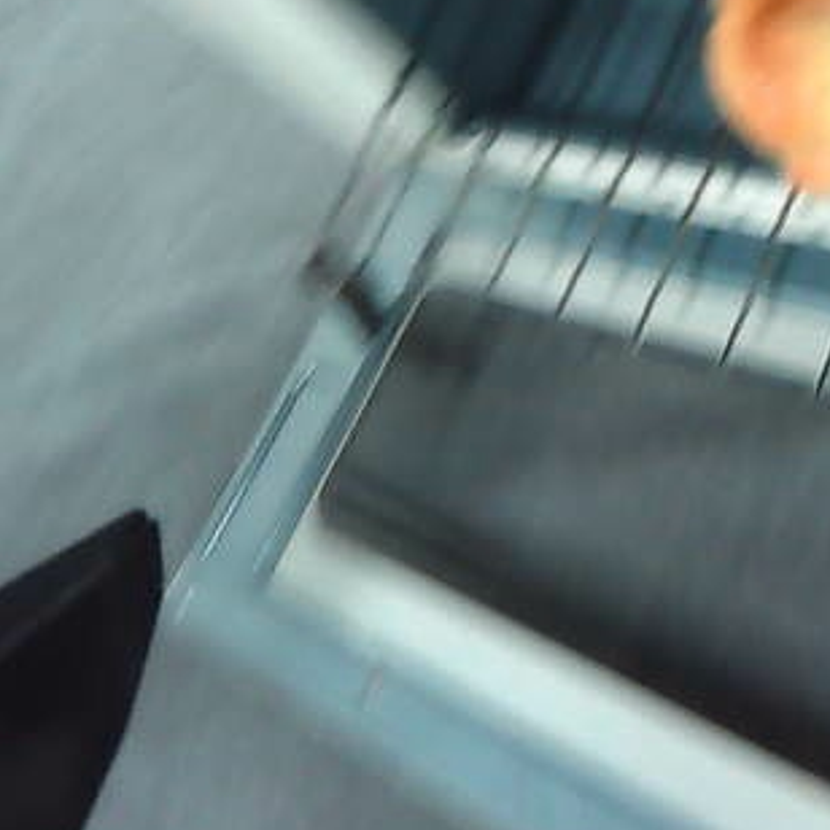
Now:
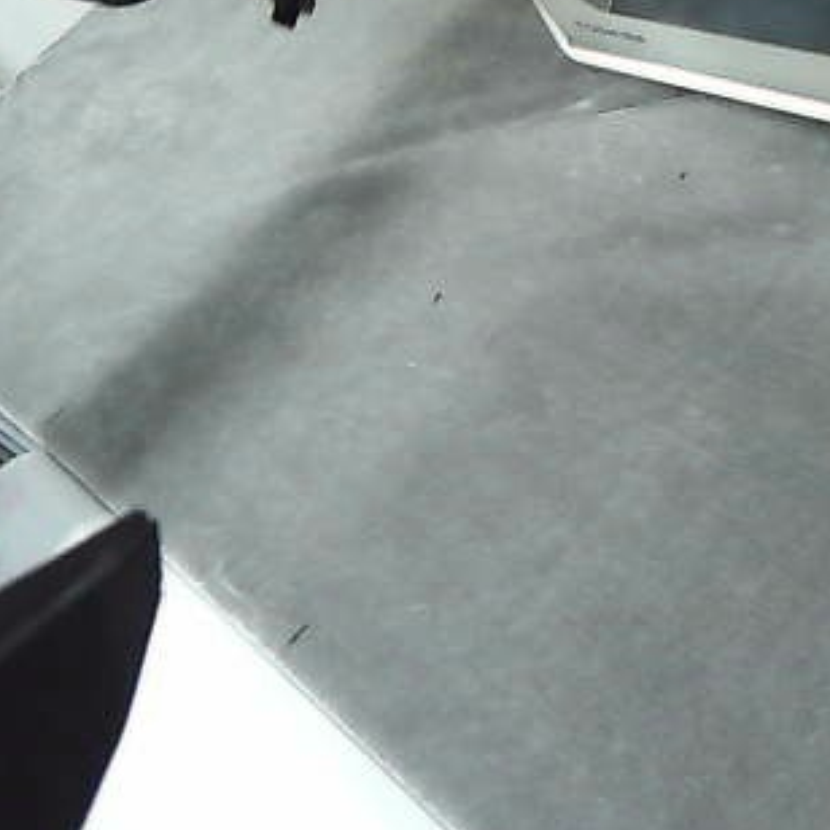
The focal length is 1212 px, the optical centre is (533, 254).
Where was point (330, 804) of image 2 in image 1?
out of view
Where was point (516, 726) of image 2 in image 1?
out of view
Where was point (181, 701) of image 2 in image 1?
out of view
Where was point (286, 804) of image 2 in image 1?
out of view
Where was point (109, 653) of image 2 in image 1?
on the gripper
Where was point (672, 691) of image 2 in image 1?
out of view
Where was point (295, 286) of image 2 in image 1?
hidden
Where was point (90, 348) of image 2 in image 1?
out of view
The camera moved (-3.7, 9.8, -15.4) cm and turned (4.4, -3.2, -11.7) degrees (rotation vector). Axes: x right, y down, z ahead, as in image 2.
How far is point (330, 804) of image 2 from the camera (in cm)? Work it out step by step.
Same point in image 1: out of view, so can't triangulate
Estimated depth ≈ 41.8 cm
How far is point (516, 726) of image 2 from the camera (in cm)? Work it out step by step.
Same point in image 1: out of view, so can't triangulate
Estimated depth ≈ 40.3 cm
